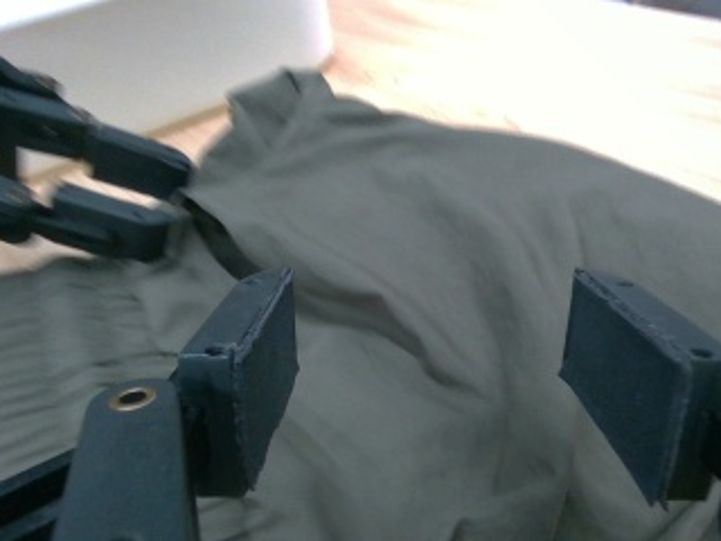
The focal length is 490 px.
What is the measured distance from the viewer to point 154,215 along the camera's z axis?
0.180 metres

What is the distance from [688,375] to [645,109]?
0.905 feet

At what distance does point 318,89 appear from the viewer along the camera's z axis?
0.285 m

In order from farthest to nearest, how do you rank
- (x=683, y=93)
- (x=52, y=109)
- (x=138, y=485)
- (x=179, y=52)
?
(x=179, y=52) → (x=683, y=93) → (x=52, y=109) → (x=138, y=485)

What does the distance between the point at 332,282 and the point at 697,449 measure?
13.7 cm

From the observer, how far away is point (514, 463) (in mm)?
150

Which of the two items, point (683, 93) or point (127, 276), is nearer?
point (127, 276)

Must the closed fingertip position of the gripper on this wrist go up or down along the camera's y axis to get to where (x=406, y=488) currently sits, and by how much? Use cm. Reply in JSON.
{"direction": "down", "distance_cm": 6.0}

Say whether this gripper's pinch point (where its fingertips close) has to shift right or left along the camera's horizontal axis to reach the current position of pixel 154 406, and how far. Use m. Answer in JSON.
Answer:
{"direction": "left", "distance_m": 0.041}

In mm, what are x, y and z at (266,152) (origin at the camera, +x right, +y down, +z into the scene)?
(-51, -66, 275)

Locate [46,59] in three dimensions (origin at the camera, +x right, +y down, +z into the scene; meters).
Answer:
(-0.181, -0.122, 0.292)

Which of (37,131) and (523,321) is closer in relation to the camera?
(523,321)

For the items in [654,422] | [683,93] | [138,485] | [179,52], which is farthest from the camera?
[179,52]

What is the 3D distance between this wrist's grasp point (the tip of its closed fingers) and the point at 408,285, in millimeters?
75

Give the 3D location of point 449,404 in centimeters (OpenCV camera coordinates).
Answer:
(3.0, 4.5, 16.4)

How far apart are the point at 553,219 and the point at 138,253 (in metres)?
0.158

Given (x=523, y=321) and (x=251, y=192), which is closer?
(x=523, y=321)

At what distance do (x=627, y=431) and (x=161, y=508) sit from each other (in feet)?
0.233

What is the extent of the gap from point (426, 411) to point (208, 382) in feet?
0.364

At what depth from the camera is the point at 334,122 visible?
0.875 ft

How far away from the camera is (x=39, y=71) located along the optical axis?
0.294 metres

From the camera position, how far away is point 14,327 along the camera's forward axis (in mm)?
243

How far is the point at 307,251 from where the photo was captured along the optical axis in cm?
19.8

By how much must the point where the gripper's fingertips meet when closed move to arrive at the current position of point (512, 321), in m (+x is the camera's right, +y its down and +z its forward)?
(0.038, 0.011, 0.058)

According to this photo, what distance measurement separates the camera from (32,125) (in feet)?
0.648

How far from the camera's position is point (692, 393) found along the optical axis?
2.56 inches

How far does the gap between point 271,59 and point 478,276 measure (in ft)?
0.810
